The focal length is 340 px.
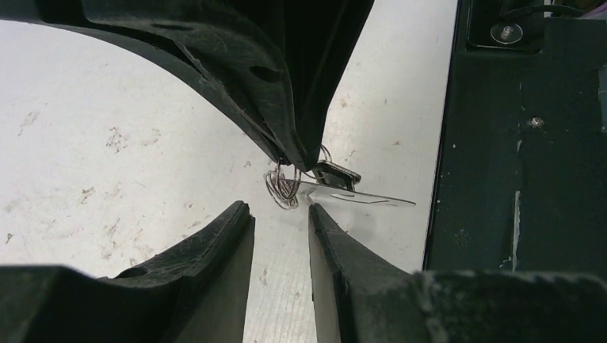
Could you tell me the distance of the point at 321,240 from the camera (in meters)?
0.099

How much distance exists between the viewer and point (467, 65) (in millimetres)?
361

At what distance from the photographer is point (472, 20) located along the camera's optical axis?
1.236ft

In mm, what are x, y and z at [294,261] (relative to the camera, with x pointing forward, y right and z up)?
(304, -8, -80)

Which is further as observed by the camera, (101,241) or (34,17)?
(101,241)

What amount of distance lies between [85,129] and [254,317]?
306 millimetres

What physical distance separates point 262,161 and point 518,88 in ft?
0.861

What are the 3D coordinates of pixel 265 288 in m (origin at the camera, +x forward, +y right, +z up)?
(0.298, -0.034, -0.102)

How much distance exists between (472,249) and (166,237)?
0.277 meters

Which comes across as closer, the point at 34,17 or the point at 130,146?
the point at 34,17

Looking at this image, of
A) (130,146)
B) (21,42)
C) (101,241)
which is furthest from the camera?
(21,42)

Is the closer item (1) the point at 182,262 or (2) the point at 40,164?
(1) the point at 182,262

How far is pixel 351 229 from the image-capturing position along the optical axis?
0.309 m

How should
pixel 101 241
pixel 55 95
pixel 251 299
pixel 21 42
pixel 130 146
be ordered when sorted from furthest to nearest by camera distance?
pixel 21 42, pixel 55 95, pixel 130 146, pixel 101 241, pixel 251 299

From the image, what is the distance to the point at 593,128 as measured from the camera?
12.37 inches

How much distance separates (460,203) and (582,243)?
9.3 cm

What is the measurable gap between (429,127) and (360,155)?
0.072 meters

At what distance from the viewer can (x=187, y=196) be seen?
1.134ft

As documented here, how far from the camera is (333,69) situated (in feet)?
0.431

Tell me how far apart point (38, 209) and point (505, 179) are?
47.8 centimetres

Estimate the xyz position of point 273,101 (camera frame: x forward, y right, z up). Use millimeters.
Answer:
(104, -9, 21)

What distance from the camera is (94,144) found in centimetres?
39.2

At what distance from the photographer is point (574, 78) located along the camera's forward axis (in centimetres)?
33.7
